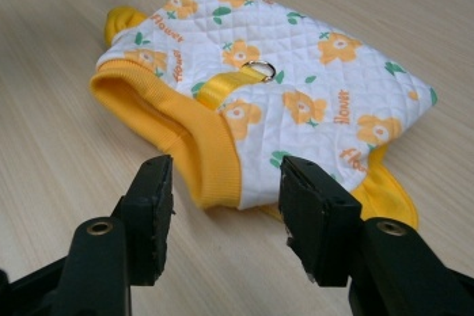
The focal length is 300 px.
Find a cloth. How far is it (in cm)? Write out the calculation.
Location: (341, 101)
Edges: (93, 91), (418, 119)
Apparent span = √((418 − 93)² + (119 − 91)²) = 326 px
True span ≈ 20.1 cm
Depth = focal length × true span / apparent span = 300 × 20.1 / 326 = 18.5 cm
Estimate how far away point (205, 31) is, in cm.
23.2
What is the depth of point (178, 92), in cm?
19.3
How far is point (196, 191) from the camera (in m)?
0.167
